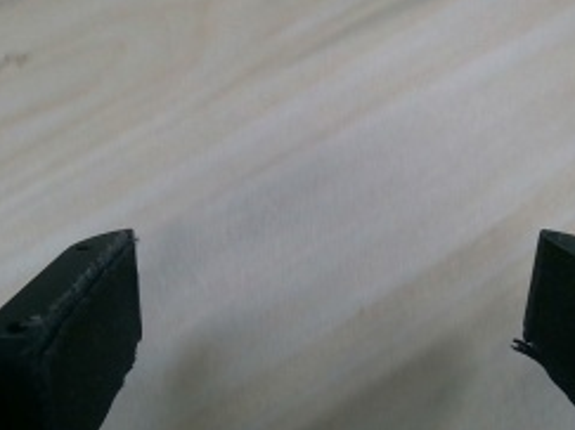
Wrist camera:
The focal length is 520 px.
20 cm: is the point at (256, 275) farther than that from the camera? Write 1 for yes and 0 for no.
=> 0
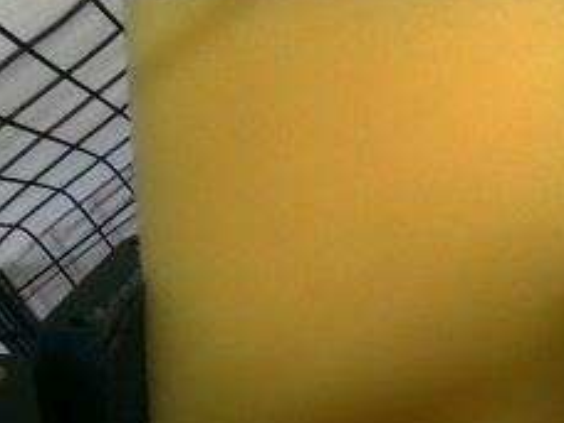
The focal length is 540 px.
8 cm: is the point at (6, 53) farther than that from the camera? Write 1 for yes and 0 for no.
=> 1
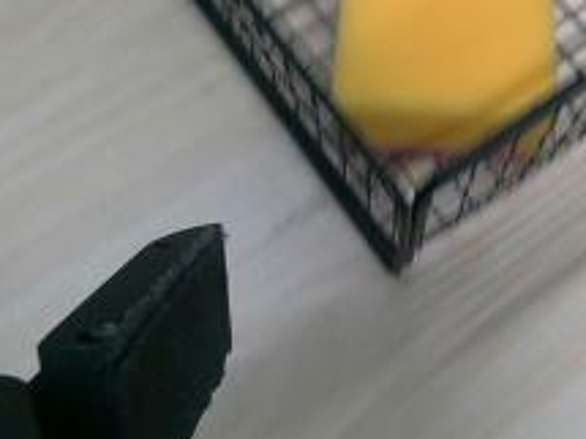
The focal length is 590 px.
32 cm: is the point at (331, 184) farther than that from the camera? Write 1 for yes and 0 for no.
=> 0
